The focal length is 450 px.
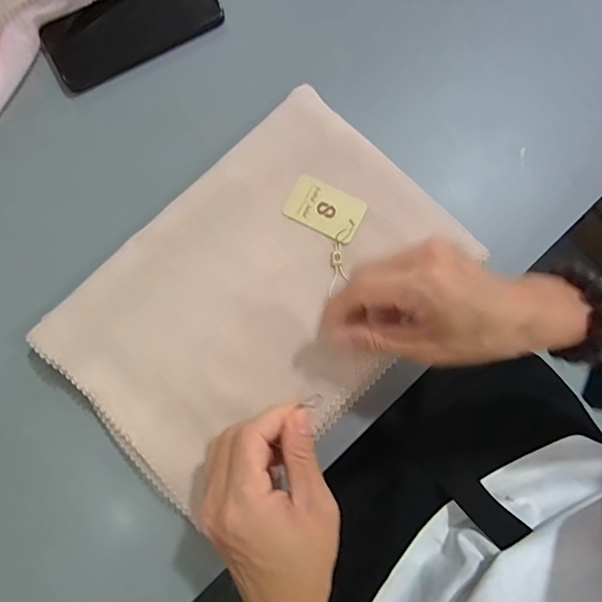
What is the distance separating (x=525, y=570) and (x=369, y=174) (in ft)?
1.095

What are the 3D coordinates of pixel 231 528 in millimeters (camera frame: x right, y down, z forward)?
(-39, 127, 254)

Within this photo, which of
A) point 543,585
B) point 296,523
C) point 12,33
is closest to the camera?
point 296,523

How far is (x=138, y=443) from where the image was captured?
1.139 feet

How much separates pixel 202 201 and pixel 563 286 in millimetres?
275

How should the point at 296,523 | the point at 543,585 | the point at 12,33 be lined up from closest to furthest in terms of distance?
the point at 296,523
the point at 543,585
the point at 12,33

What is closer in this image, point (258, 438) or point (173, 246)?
point (258, 438)

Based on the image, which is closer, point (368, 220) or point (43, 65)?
point (368, 220)

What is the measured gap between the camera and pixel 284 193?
38.5 cm

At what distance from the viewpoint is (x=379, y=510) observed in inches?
16.79

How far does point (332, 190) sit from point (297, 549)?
270 mm

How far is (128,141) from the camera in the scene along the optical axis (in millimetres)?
451

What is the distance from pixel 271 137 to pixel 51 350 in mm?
245

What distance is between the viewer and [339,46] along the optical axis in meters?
0.482

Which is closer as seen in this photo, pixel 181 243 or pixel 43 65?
pixel 181 243

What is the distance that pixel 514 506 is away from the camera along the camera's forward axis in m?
0.406

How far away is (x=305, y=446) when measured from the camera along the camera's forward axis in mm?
292

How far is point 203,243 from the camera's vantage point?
0.370 metres

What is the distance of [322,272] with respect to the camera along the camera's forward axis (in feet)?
1.232

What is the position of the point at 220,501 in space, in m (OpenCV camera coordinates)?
(-0.047, 0.116, 0.263)

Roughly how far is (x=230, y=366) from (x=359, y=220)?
16.2 centimetres

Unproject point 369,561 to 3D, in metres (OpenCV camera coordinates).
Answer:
(0.062, 0.236, 0.412)

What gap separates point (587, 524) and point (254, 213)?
0.372m
